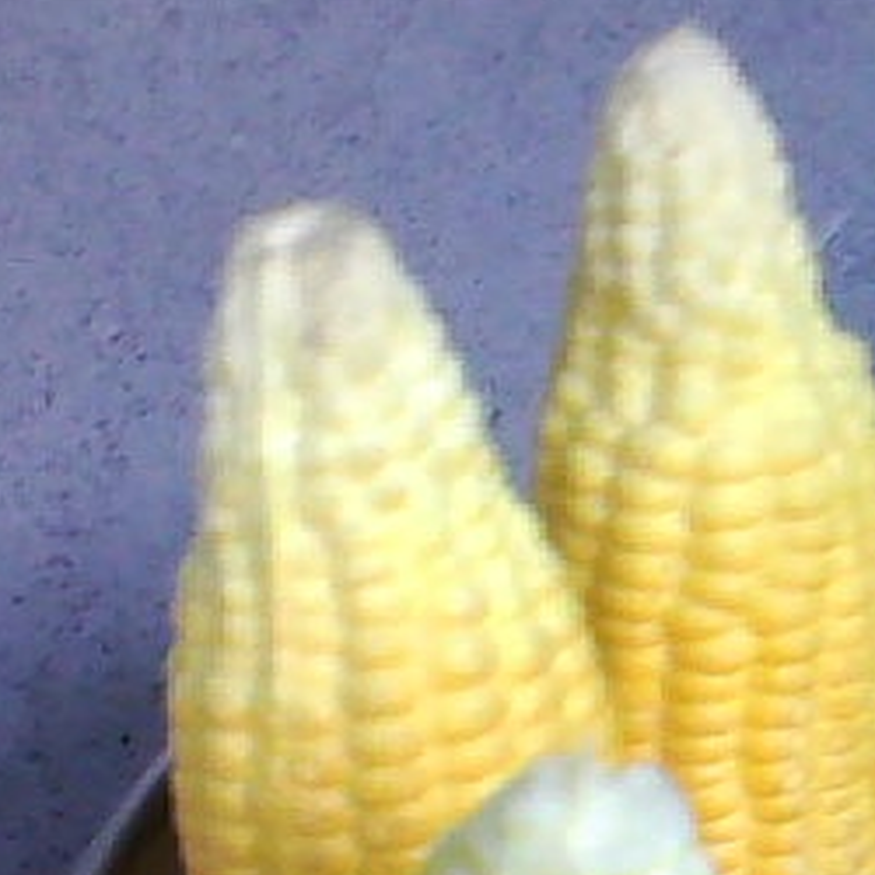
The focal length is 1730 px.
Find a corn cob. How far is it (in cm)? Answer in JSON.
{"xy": [379, 631], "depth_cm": 14.8}
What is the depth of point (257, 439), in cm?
14.6
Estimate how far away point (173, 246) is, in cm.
39.7
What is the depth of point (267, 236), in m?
0.14
